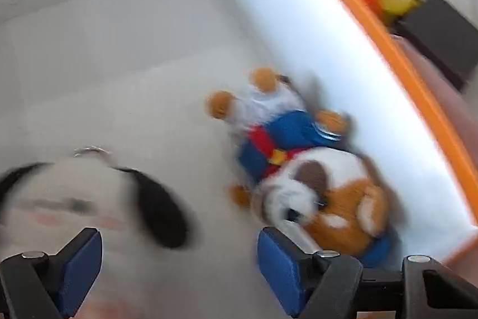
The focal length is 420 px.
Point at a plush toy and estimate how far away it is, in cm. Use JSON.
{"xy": [299, 178], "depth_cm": 20.0}
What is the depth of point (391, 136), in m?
0.18
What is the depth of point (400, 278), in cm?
8.8
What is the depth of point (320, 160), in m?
0.20
